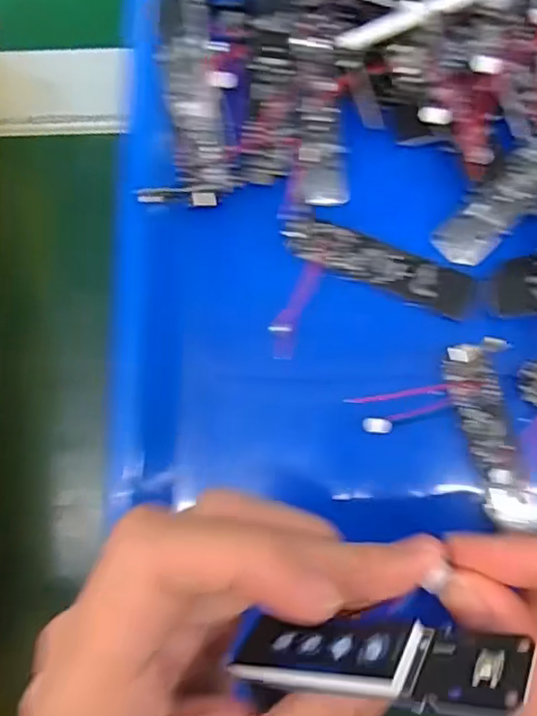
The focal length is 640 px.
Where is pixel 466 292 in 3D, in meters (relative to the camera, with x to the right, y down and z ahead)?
(0.082, -0.027, 0.256)

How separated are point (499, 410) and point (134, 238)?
0.16 meters

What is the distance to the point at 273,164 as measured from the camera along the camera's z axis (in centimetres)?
27.4

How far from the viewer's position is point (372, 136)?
26.9 cm

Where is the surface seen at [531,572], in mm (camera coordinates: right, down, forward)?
(63, 52, 144)

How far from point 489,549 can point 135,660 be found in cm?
8.5

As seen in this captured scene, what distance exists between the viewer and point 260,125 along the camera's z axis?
0.27 meters

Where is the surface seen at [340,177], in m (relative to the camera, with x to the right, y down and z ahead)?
(0.032, -0.076, 0.274)

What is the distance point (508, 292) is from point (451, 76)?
3.50 inches

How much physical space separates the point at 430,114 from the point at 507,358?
0.10m

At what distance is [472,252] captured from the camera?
26.2cm

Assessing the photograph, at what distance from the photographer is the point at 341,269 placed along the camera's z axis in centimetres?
26.7

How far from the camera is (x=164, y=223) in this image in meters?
0.27

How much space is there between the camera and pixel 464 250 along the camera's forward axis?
26.3cm

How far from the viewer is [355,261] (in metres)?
0.27

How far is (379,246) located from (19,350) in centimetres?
17.1

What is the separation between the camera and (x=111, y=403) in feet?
0.81
